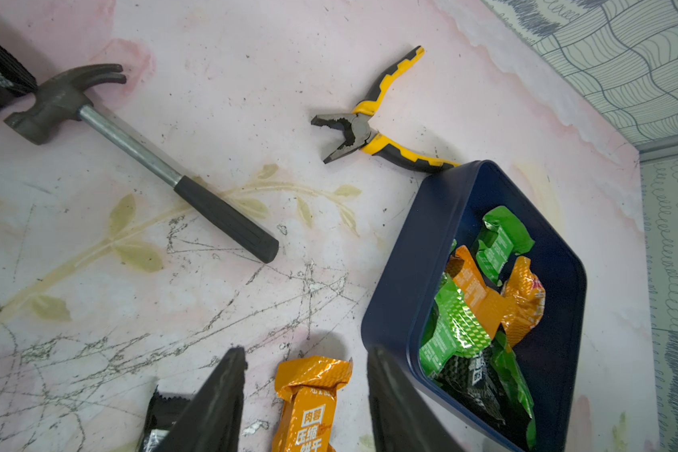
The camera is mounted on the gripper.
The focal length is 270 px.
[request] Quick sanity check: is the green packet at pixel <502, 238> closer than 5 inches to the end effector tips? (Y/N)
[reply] N
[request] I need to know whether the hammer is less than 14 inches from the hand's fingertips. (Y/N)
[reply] Y
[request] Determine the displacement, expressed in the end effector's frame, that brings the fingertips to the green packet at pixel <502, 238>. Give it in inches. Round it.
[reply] right 8 inches, down 3 inches, forward 7 inches
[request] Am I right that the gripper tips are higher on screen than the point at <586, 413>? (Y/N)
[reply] Y
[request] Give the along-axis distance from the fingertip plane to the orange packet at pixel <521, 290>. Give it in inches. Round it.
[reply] 6 inches
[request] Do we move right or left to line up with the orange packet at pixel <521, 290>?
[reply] right
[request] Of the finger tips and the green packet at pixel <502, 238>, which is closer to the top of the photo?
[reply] the green packet at pixel <502, 238>
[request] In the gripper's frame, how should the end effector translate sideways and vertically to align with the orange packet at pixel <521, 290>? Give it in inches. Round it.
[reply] right 9 inches, down 5 inches
